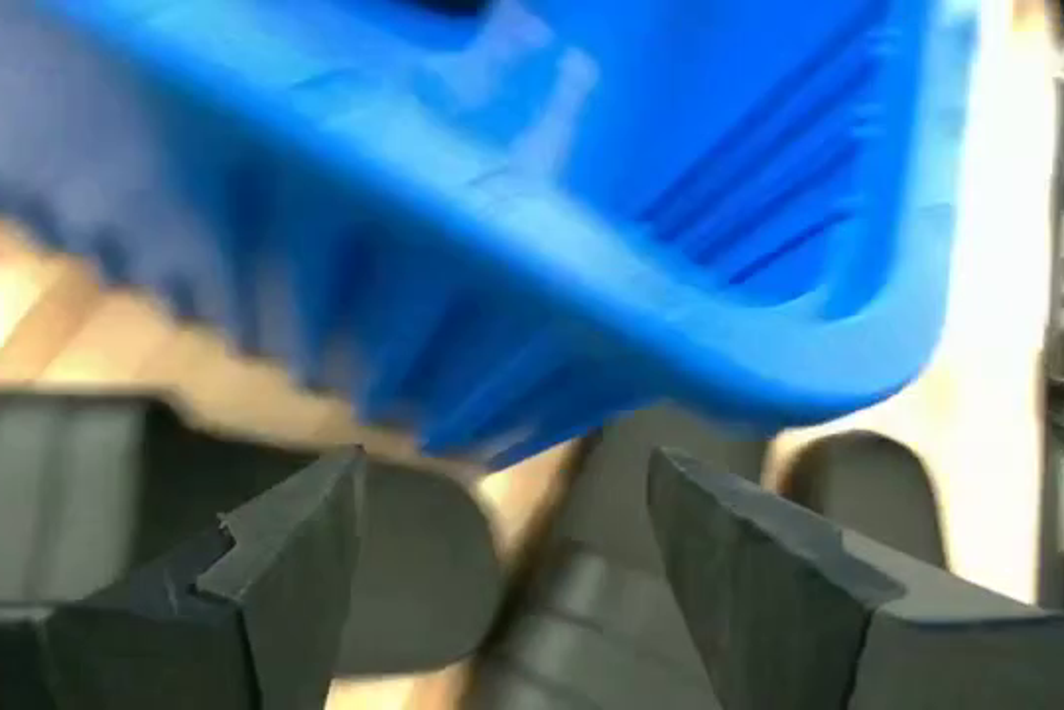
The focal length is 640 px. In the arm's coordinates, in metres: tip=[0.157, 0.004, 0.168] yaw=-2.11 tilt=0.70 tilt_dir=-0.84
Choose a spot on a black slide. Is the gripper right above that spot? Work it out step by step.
Black slide: pixel (4, 496)
Spot straight below the gripper: (382, 527)
Error right in the image ≈ -0.127 m
Error up in the image ≈ 0.006 m
Image right, in the arm's axes = (cos(yaw), sin(yaw)) = (cos(-2.11), sin(-2.11)) = (-0.513, -0.858)
Image up, in the arm's axes = (-sin(yaw), cos(yaw)) = (0.858, -0.513)
Move = error right × image right + error up × image up = -0.127 × (-0.513, -0.858) + 0.006 × (0.858, -0.513) = (0.070, 0.106) m
Goal = tip + move = (0.157, 0.004) + (0.070, 0.106) = (0.227, 0.110) m
Distance to move = √(0.070² + 0.106²) = 0.127 m
Lined up (within 0.02 m)? 0.127 ≥ 0.02, so no
